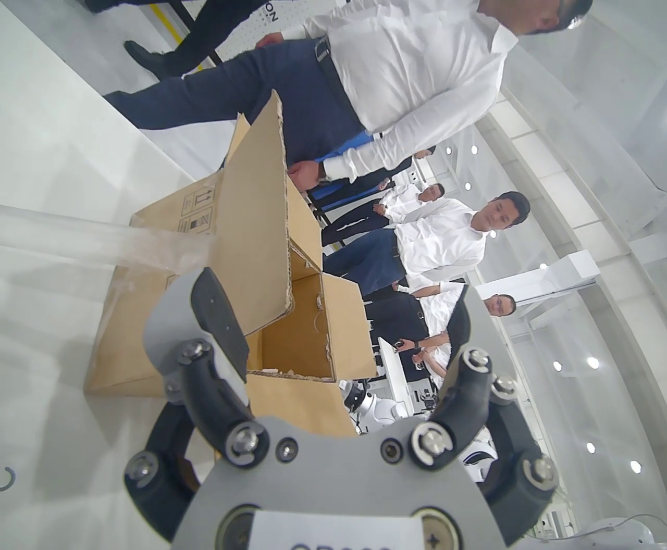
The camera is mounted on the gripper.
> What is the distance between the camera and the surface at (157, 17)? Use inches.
About 56.2 in
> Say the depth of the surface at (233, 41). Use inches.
About 65.1 in
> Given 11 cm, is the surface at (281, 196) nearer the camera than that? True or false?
False
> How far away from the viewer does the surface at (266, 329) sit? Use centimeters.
About 53.9 cm
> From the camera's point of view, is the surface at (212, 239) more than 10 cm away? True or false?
True
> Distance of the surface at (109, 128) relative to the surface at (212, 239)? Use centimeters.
About 28.9 cm
